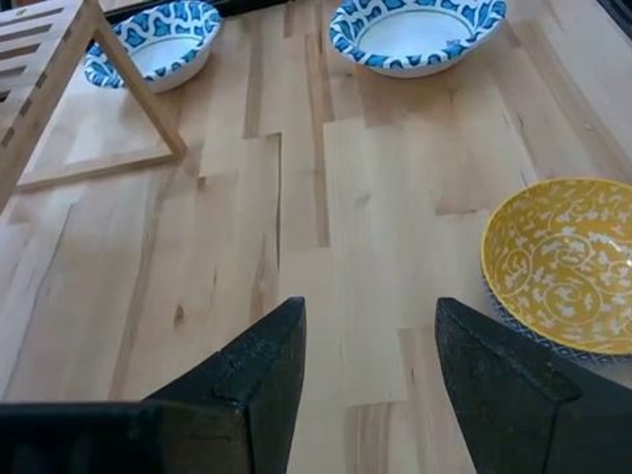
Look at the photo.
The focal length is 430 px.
1. For this image, is the camera closer to point (210, 73) or not, when compared with point (623, 190)?
No
2. i need the depth for point (478, 327)
(Unit: inches)
3.3 inches
3. I'm trying to tell which is farther from the camera, point (437, 41) or the yellow bowl at (597, 265).
Point (437, 41)
4. Is distance camera to point (595, 70) smaller than 26 inches?
Yes
5. Please compute the straight-line distance between point (210, 73) and the yellow bowl at (597, 265). (Unit: inches)
19.1 inches
6. From this vantage point, how far off is point (167, 107)? (Unit: inches)
20.8 inches
7. Depth reading at point (544, 341)? (Unit: inches)
8.7 inches
8. How far do you reckon point (623, 190) is from point (544, 341)? (Unit: inches)
4.6 inches
